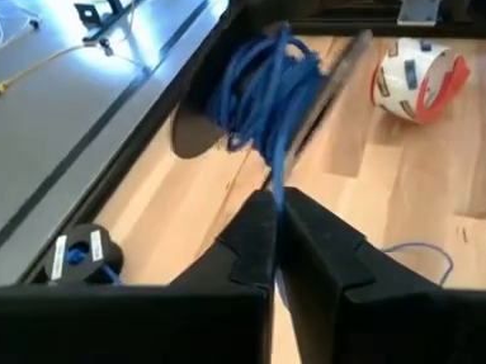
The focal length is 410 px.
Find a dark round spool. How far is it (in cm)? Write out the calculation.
Position in the image: (85, 273)
Edges: (46, 254), (122, 254)
Size in pixels = 122 − 46 = 76 px
True size ≈ 7.4 cm
Distance = focal length × true size / size in pixels = 410 × 7.4 / 76 = 39.9 cm
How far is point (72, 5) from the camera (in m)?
3.373
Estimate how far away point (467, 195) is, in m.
0.388
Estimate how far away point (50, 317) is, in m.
0.035
